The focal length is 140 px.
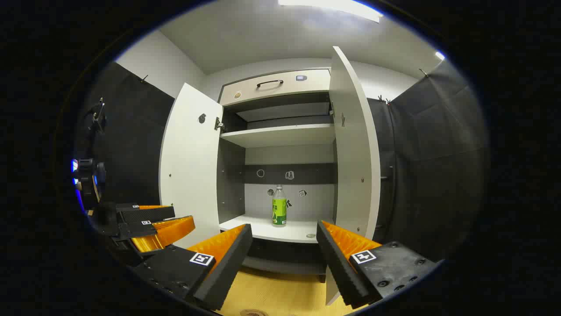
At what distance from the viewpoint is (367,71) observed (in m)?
1.26

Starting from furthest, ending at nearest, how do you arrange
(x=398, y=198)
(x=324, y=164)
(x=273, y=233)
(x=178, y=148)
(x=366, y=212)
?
(x=398, y=198), (x=324, y=164), (x=273, y=233), (x=178, y=148), (x=366, y=212)

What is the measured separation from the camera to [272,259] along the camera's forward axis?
54.4 centimetres

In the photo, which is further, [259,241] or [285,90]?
[259,241]

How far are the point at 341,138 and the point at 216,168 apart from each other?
1.576ft

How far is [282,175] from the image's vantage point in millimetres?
713

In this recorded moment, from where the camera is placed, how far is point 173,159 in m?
0.33

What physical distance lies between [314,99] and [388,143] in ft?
2.83

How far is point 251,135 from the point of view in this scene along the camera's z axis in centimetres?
57.0

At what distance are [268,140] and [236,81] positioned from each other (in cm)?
39.6

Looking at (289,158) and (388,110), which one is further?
(388,110)

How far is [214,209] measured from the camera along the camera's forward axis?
49.0 centimetres

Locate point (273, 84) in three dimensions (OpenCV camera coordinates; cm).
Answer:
(-3.4, -37.4, 52.2)

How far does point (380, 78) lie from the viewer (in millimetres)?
1189

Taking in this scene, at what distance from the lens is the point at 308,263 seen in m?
0.50

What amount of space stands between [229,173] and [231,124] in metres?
0.27

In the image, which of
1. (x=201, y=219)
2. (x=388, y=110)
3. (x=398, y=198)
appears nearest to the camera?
(x=201, y=219)

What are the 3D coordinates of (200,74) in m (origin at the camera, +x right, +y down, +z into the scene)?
(-1.313, -1.617, 1.582)

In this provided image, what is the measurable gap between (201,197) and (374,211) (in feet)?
1.66

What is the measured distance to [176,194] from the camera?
1.070 ft

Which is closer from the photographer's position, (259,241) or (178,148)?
(178,148)

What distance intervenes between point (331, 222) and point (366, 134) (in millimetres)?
537

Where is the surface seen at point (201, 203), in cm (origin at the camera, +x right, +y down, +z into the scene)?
(-28.8, 17.2, 42.7)
